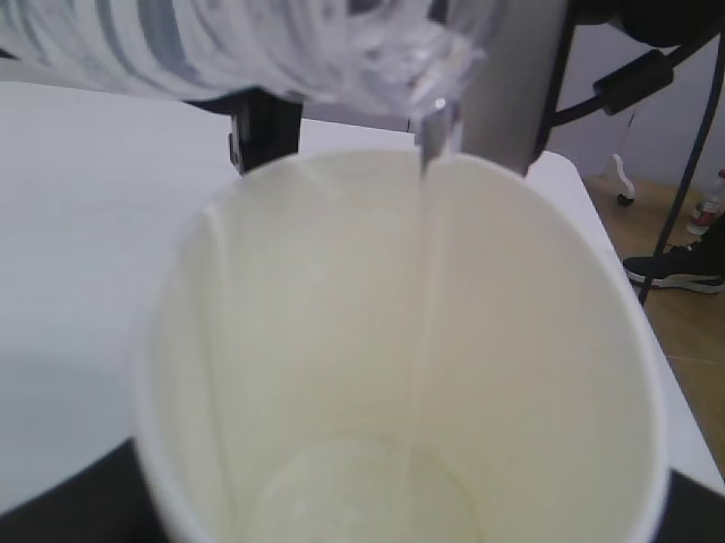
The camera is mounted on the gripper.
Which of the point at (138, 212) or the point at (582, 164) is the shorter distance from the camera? the point at (138, 212)
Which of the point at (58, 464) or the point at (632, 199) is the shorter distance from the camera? the point at (58, 464)
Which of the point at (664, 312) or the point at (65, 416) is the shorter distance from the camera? the point at (65, 416)
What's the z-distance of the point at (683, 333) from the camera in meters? ~1.63 m
